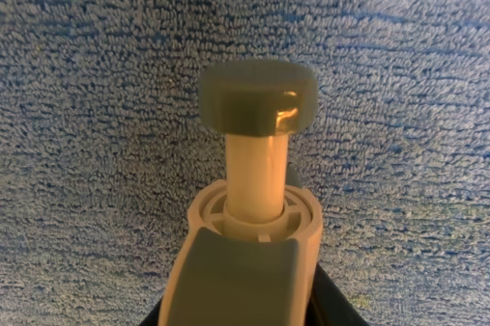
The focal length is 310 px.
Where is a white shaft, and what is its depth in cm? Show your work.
Pixel: (255, 153)
Endpoints: (226, 178), (284, 179)
Span in the image = sqrt((284 - 226)^2 + (179 - 178)^2) = 58 px
Real span: about 1.4 cm
Depth = focal length * real span / span in the image = 310 * 1.4 / 58 = 7.5 cm
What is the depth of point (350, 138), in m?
0.10
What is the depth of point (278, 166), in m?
0.07
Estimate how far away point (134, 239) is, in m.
0.12
